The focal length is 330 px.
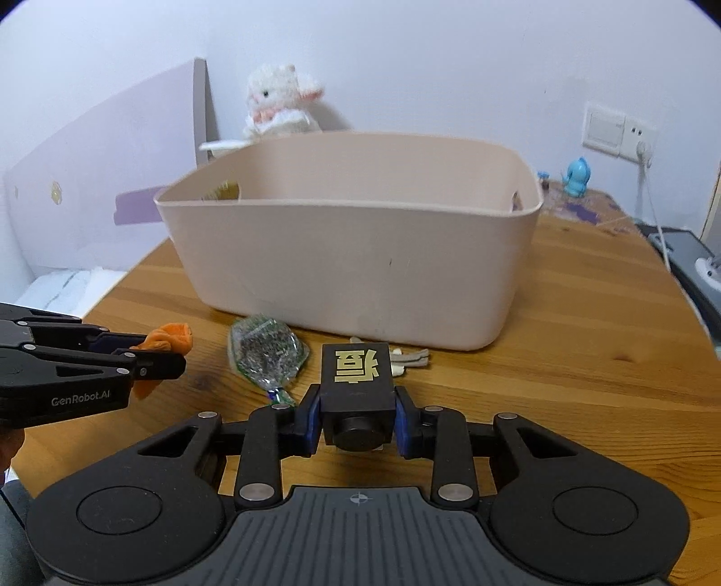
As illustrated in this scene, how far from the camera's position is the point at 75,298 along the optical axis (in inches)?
32.71

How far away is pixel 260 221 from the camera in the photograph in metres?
0.192

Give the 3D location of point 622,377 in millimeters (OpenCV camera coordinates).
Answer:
(213, 50, 206)

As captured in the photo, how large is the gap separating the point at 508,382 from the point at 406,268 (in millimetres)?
112

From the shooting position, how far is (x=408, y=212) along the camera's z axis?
163mm

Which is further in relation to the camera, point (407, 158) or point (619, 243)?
point (619, 243)

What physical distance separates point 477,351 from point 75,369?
257 mm

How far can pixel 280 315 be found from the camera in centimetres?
25.6

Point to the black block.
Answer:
(358, 383)

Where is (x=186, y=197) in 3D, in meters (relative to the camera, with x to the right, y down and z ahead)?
(-0.161, -0.112, 0.273)

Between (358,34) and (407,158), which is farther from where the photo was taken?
(358,34)

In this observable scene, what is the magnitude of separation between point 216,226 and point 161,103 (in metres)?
0.663

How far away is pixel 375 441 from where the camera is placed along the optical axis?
4.86 inches

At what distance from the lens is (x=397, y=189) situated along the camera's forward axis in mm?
353

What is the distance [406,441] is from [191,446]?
0.205 feet

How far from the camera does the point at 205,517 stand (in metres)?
0.047

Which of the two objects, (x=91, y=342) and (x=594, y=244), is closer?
(x=91, y=342)

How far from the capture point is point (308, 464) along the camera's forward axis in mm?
187
